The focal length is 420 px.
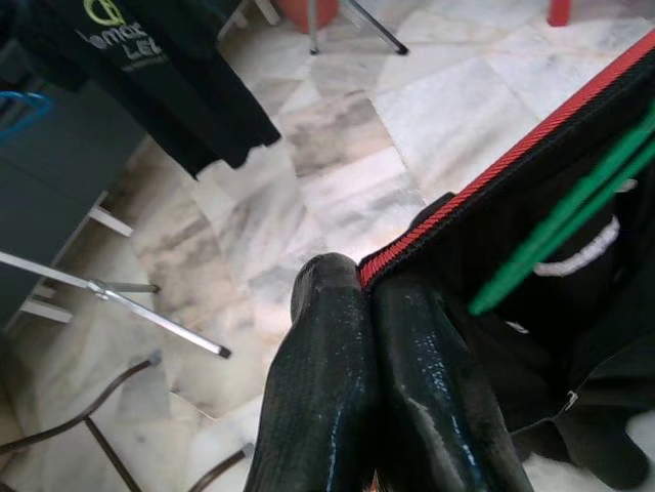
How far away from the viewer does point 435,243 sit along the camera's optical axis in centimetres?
8.5

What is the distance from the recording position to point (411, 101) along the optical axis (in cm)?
118.0

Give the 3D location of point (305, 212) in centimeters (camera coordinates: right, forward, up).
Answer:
(-7.4, 119.3, 9.0)

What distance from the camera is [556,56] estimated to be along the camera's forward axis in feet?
3.35

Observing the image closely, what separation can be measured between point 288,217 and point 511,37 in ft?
2.59

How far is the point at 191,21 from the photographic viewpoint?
0.84m

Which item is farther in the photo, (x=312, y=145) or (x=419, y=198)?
(x=312, y=145)

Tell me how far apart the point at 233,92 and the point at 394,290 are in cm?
106.3

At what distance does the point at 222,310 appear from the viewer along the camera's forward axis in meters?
1.19

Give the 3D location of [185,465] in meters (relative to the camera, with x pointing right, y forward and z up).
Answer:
(-0.358, 1.012, -0.547)

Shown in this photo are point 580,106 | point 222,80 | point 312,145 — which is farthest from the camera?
point 312,145

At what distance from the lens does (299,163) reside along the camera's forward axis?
129.8 centimetres

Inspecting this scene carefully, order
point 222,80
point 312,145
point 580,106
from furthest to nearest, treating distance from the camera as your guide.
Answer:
1. point 312,145
2. point 222,80
3. point 580,106

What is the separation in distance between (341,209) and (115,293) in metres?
0.61

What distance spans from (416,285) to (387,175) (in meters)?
1.06

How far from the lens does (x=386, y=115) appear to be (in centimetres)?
120.4

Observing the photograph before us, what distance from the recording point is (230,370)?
108.1cm

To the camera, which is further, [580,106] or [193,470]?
[193,470]

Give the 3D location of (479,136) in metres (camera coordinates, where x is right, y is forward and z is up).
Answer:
(0.368, 1.022, 0.265)

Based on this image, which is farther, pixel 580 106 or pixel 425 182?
pixel 425 182

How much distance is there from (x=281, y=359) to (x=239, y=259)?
3.976 ft

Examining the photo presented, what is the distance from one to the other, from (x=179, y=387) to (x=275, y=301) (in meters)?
0.37

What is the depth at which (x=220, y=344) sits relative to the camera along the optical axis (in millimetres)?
1138
